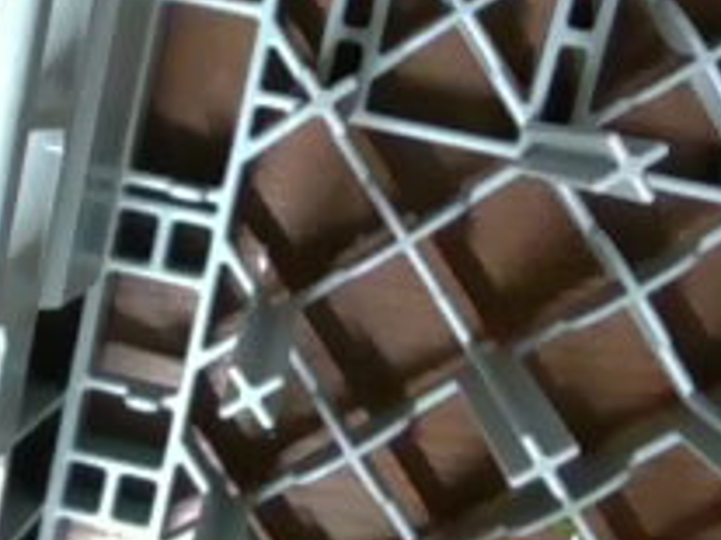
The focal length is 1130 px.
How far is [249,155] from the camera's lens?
0.902ft

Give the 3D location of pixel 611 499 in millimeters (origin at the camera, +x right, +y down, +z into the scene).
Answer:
(62, 59, 303)

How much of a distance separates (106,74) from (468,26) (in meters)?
0.083

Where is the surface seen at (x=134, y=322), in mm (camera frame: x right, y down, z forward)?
(-59, 14, 290)

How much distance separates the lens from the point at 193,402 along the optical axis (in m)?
0.288

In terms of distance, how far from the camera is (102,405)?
0.289 m

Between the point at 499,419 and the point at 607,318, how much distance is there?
0.222 ft

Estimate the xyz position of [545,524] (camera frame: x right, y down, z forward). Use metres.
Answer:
(0.043, 0.062, 0.285)

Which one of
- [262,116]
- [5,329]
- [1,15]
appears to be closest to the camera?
[1,15]

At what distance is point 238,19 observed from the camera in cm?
27.9

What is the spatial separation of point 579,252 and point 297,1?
92mm

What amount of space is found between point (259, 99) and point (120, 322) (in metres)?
0.069

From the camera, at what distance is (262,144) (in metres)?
0.274

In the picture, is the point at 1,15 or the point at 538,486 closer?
the point at 1,15

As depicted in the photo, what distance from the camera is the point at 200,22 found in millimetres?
279

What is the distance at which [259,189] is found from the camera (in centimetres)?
28.8

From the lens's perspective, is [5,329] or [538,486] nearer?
[5,329]

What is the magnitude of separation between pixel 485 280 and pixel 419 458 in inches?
1.93

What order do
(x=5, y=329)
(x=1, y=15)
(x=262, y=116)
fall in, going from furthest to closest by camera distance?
1. (x=262, y=116)
2. (x=5, y=329)
3. (x=1, y=15)

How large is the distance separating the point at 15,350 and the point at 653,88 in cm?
15.3

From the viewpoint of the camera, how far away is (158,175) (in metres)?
0.273

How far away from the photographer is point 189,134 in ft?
0.931

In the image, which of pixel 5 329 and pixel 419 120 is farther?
pixel 419 120
